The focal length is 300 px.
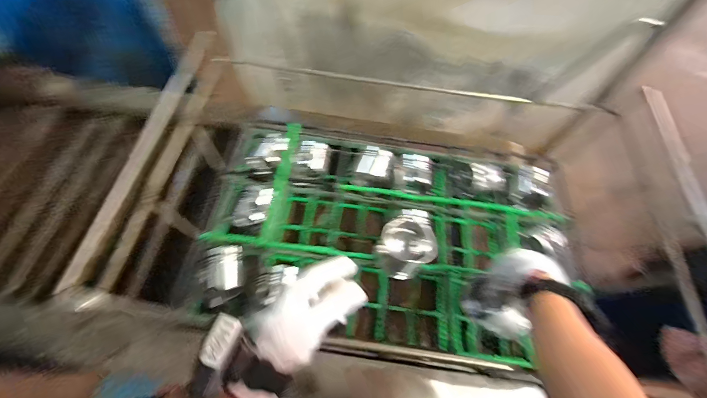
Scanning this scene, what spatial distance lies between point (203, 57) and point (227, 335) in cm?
50.8

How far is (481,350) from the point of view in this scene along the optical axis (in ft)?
2.09

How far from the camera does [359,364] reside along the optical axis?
593mm

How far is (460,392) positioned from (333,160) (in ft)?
1.81

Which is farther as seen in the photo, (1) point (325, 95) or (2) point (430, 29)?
(1) point (325, 95)

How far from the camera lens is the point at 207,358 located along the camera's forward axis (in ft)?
0.87

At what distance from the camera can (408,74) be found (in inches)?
50.35

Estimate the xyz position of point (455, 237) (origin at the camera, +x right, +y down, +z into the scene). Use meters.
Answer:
(0.249, 0.094, 0.736)

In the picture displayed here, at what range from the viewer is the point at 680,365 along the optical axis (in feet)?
1.93

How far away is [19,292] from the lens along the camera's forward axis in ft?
2.23

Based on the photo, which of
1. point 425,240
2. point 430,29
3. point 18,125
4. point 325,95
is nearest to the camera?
point 425,240

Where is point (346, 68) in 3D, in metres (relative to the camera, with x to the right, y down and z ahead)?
(-0.032, -0.589, 1.369)

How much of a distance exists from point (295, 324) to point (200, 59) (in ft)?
1.66

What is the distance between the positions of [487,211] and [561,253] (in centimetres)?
17.6

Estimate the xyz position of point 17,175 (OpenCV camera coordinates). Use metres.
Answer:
(-0.936, -0.066, 0.841)

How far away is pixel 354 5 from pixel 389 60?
0.817ft

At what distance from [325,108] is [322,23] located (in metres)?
0.36

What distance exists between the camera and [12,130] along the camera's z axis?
34.37 inches

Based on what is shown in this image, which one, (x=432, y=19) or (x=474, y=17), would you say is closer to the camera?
(x=474, y=17)

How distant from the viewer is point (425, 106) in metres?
1.38

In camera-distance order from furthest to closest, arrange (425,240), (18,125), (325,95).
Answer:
(325,95) > (18,125) > (425,240)

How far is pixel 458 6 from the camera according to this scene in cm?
99.7
